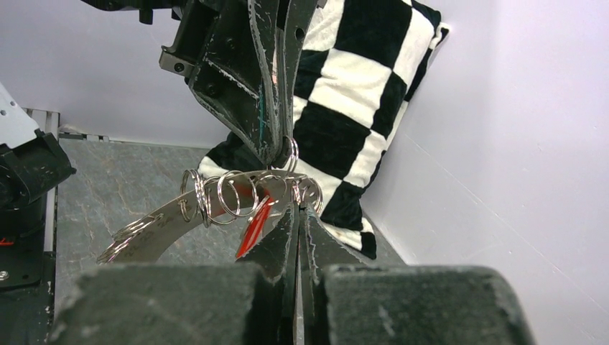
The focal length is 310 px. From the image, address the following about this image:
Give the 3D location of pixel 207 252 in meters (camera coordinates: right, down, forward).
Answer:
(-0.168, 0.138, 0.542)

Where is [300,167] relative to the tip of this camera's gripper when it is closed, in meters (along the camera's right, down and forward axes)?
(-0.004, -0.029, 0.534)

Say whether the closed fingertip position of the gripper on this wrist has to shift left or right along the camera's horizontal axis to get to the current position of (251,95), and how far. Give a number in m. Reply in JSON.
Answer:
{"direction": "left", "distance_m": 0.026}

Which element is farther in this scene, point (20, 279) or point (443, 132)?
point (443, 132)

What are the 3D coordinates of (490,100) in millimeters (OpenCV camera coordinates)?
(418, -161, 685)

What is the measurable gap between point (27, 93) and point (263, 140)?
2.287 feet

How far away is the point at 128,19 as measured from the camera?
0.602 meters

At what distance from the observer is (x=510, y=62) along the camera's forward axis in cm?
65.9

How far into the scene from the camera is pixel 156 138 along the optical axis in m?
0.788

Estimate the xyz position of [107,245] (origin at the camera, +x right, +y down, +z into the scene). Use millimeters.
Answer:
(-299, 110, 470)

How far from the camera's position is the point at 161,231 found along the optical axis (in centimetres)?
15.1

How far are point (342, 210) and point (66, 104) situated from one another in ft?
2.101

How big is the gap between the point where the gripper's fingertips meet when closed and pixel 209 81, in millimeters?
102

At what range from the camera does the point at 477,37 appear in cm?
71.4

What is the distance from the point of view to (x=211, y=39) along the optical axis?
179 millimetres

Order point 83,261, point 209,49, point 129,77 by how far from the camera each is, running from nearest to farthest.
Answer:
point 209,49 → point 83,261 → point 129,77

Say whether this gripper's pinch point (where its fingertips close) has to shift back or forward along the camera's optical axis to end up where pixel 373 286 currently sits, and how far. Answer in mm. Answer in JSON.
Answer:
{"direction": "back", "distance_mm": 117}

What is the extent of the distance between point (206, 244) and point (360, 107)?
425 mm

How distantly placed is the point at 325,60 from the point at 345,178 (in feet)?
0.866

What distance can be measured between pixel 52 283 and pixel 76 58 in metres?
0.437

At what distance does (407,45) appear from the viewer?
2.307 ft

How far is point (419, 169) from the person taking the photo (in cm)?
80.6

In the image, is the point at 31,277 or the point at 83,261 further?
the point at 83,261

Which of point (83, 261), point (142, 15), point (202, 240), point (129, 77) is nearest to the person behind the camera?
point (142, 15)

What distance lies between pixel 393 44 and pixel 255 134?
627mm

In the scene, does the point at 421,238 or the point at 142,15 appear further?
the point at 421,238

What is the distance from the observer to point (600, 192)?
1.788 ft
